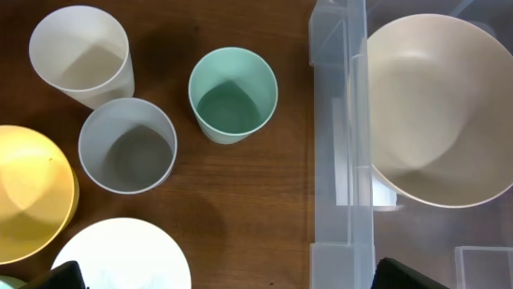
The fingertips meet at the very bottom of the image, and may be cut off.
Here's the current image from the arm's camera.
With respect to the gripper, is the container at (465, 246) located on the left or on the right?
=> right
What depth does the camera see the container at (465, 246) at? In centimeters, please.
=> 34.6 cm
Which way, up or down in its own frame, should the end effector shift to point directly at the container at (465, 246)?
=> down
